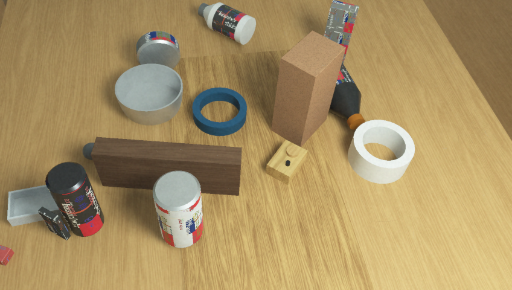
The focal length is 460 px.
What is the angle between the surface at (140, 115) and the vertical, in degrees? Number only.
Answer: 5
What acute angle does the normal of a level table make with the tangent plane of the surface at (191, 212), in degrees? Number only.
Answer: 0
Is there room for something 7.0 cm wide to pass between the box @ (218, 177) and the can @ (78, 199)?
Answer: No.
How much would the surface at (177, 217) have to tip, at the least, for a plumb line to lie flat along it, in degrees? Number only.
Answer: 0
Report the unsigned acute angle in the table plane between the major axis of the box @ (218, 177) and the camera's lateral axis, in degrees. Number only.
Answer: 3
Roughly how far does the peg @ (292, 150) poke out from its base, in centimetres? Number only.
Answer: 0.6
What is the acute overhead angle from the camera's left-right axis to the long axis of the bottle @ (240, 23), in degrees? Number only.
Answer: 34
